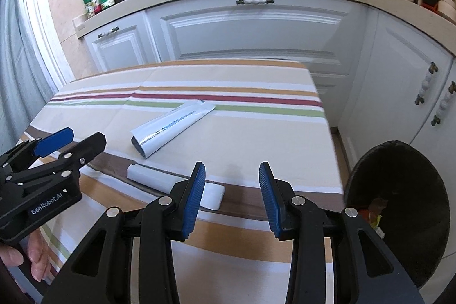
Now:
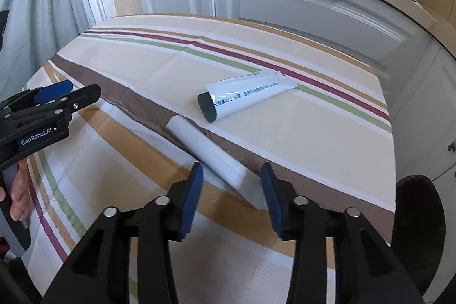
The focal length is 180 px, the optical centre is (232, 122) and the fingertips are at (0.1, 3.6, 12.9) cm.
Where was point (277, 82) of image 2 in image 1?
[194, 110]
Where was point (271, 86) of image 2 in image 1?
[187, 116]
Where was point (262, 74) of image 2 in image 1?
[182, 107]
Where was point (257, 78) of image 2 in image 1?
[176, 112]
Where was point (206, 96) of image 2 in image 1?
[134, 140]
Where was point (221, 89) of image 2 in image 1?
[144, 130]
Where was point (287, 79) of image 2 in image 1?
[206, 104]
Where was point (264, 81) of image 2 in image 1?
[182, 113]
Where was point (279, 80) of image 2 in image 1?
[197, 107]
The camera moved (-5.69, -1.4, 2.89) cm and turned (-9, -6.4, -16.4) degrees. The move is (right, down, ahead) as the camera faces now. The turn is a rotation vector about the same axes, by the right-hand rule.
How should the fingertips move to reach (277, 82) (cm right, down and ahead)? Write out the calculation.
Same point in image 1: (194, 110)
Lens distortion: small
Corrected for the turn = (194, 110) rotated by (9, 6.4, 16.4) degrees = (223, 74)
Parallax in x = 223 - 277 = -54 px
Pixels from centre = 223 - 232 = -9 px
Depth = (focal length * move right - pixels from centre * move ahead) / parallax = (180 * (-5.69) - (-9) * 2.89) / (-54) = (-1024.2 - (-26.01)) / (-54) = -998.19 / (-54) = 18.5 cm
Right of the camera: about 4.8 cm
Down from the camera: about -4.3 cm
From the fingertips = (right, down, depth) - fingertips = (4.8, -4.3, 18.5) - (0.1, 3.6, 12.9) = (4.7, -7.9, 5.6) cm
Between the fingers? no
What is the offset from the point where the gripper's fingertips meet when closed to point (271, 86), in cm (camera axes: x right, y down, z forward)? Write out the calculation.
Same point in image 1: (187, 116)
Lens distortion: small
Corrected for the turn = (187, 116) rotated by (9, 6.4, 16.4) degrees = (214, 78)
Parallax in x = 214 - 271 = -57 px
Pixels from centre = 214 - 232 = -18 px
Depth = (focal length * move right - pixels from centre * move ahead) / parallax = (180 * (-5.69) - (-18) * 2.89) / (-57) = (-1024.2 - (-52.02)) / (-57) = -972.18 / (-57) = 17.1 cm
Right of the camera: about 3.8 cm
Down from the camera: about -3.5 cm
From the fingertips = (right, down, depth) - fingertips = (3.8, -3.5, 17.1) - (0.1, 3.6, 12.9) = (3.7, -7.1, 4.2) cm
Between the fingers? no
